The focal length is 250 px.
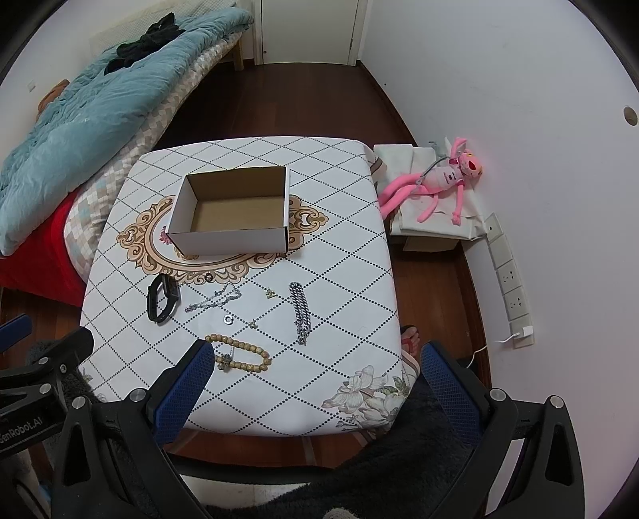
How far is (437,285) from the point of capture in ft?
2.758

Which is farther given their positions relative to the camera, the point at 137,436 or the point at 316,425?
the point at 316,425

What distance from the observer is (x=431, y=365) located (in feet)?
0.313

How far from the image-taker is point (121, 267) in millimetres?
336

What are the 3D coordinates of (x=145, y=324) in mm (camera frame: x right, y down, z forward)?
(-263, 82, 305)

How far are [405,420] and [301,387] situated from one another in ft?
0.496

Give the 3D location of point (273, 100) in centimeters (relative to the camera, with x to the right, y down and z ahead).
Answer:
(-28.3, -110.3, 128.7)

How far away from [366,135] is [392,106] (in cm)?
35.9

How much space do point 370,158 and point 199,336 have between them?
1.695ft

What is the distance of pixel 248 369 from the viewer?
0.970 feet

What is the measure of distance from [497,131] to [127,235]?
1.003 m

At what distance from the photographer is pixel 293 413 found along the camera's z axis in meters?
0.281

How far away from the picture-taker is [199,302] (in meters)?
0.329

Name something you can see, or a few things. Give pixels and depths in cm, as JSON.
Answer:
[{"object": "pink plush toy", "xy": [443, 180], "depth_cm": 71.9}]

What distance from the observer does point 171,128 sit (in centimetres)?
113.1

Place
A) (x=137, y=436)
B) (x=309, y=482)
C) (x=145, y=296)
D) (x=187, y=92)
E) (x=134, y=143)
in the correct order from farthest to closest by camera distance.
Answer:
(x=187, y=92) → (x=134, y=143) → (x=145, y=296) → (x=309, y=482) → (x=137, y=436)

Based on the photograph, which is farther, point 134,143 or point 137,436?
point 134,143

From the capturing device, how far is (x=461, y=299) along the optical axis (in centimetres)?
82.5
